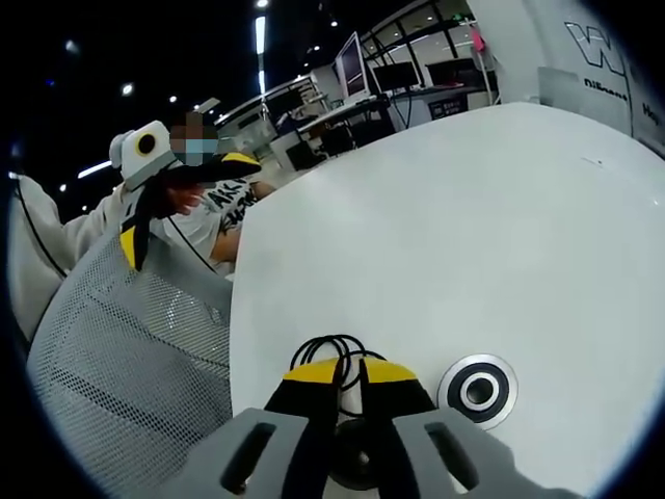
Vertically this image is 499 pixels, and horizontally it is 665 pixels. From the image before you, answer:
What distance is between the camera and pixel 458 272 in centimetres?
14.8

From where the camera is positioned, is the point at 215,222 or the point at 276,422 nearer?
the point at 276,422

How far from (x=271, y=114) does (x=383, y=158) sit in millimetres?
3522

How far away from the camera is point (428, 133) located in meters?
0.432

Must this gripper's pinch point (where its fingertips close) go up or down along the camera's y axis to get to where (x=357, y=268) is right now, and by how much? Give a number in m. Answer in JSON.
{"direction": "up", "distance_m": 0.050}

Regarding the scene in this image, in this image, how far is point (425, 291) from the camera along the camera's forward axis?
0.149 metres

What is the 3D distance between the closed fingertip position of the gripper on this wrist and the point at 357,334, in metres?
0.023

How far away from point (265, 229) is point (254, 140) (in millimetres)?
5129

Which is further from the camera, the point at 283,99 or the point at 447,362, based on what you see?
the point at 283,99

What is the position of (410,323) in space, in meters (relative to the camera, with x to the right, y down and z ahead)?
(0.046, 0.045, 0.136)

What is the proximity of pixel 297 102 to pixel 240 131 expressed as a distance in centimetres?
217.4

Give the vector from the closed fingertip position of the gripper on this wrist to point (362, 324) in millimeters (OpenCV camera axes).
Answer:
(11, -12, 25)

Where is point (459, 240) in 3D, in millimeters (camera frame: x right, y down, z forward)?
(102, -13, 170)

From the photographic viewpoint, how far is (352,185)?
1.121 feet

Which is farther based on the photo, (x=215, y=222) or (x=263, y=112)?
(x=263, y=112)

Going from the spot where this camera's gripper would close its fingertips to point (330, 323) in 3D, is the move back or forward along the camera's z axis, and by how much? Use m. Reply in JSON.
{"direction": "forward", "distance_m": 0.036}

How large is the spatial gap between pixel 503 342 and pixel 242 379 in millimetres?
193

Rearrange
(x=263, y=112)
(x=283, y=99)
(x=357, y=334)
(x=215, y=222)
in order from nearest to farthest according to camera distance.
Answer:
(x=357, y=334) → (x=215, y=222) → (x=283, y=99) → (x=263, y=112)

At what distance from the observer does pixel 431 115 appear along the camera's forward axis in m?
1.604

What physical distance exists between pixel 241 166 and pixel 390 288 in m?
0.190

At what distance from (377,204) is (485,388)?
0.232 metres

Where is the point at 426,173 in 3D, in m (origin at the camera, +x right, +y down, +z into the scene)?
(0.121, -0.118, 0.283)

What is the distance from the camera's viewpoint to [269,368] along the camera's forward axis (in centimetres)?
14.9

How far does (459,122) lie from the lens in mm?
446

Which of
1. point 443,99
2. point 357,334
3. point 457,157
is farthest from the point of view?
point 443,99

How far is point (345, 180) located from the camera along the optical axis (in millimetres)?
372

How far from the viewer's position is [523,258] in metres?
0.128
